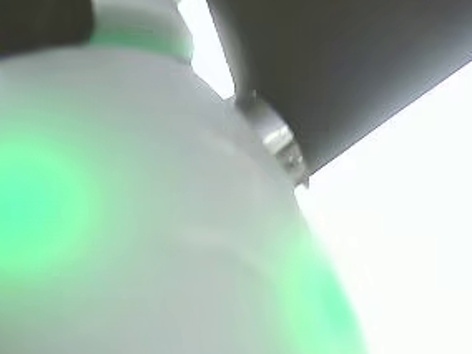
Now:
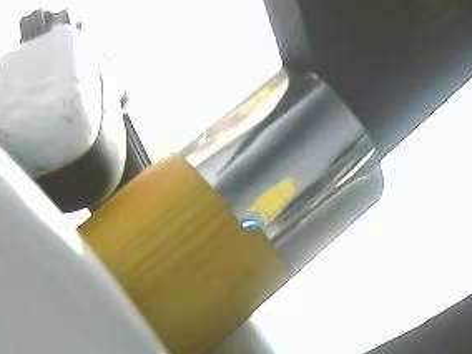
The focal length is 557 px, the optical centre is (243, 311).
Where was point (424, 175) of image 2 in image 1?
out of view
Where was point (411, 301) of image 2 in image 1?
out of view
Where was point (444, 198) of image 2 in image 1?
out of view
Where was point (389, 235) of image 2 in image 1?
out of view
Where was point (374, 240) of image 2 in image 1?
out of view
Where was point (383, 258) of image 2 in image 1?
out of view
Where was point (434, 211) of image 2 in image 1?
out of view
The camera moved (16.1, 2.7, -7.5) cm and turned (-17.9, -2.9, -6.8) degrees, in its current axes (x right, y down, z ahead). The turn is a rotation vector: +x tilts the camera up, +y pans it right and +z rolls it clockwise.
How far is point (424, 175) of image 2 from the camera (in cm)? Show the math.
Match in image 1: out of view, so can't triangulate
Depth by eye ≈ 57.8 cm
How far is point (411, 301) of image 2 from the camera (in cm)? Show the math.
Match in image 1: out of view, so can't triangulate
Depth by eye ≈ 75.0 cm
